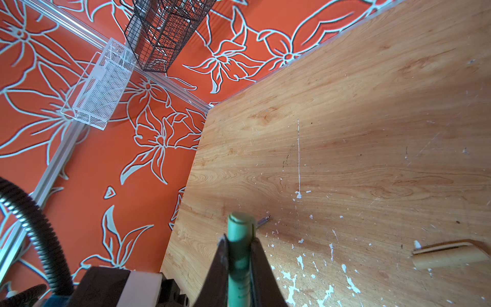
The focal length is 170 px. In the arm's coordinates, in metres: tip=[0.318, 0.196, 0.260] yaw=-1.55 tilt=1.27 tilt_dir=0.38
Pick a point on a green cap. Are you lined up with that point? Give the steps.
Green cap: pixel (239, 255)
Spot straight below the gripper: (378, 267)
Offset right in the image ≈ 0.008 m (measured parallel to the ground, though from here the point appears left of the landing spot)
Offset up in the image ≈ -0.005 m (measured parallel to the ground, though from here the point appears above the landing spot)
Image right, in the arm's axes = (cos(yaw), sin(yaw)) = (cos(-1.55), sin(-1.55)) = (0.021, -1.000)
Image up, in the arm's axes = (-sin(yaw), cos(yaw)) = (1.000, 0.021)
Move = offset right × image right + offset up × image up = 0.008 × (0.021, -1.000) + (-0.005) × (1.000, 0.021) = (-0.005, -0.008) m
Goal = tip + move = (0.318, 0.196) + (-0.005, -0.008) = (0.313, 0.188) m
Length of the move = √((-0.005)² + (-0.008)²) = 0.009 m
Lined up (within 0.02 m)? 0.009 < 0.02, so yes
